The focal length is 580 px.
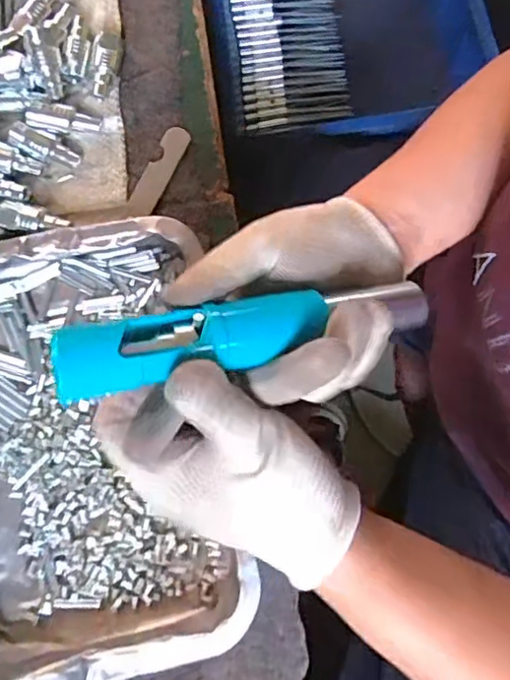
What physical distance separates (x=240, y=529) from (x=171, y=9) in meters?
0.367

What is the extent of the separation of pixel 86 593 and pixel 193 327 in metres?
0.220

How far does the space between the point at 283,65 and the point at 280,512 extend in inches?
21.71

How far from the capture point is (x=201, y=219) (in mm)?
408

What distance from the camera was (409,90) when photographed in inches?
25.41

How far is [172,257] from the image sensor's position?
0.404 m

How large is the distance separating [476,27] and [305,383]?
1.711 ft

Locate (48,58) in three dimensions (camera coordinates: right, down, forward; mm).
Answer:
(-149, -203, 380)

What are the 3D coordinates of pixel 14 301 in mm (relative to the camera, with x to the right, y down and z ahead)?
(-165, -31, 402)

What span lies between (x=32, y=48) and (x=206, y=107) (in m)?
0.132

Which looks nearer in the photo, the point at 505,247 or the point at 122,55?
the point at 505,247

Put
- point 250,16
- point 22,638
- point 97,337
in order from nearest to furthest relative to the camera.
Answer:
point 97,337 < point 22,638 < point 250,16

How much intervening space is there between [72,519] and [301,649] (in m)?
0.158

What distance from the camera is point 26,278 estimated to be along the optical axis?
407 mm

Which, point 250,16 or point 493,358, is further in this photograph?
point 250,16

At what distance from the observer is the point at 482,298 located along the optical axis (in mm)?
339

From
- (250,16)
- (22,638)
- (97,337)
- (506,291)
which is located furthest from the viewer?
(250,16)

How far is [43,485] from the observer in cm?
40.0

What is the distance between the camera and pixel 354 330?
268 millimetres

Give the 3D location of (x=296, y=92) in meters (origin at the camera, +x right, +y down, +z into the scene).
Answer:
(0.052, -0.302, 0.652)

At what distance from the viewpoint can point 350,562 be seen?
28.0 centimetres

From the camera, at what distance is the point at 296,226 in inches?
10.87
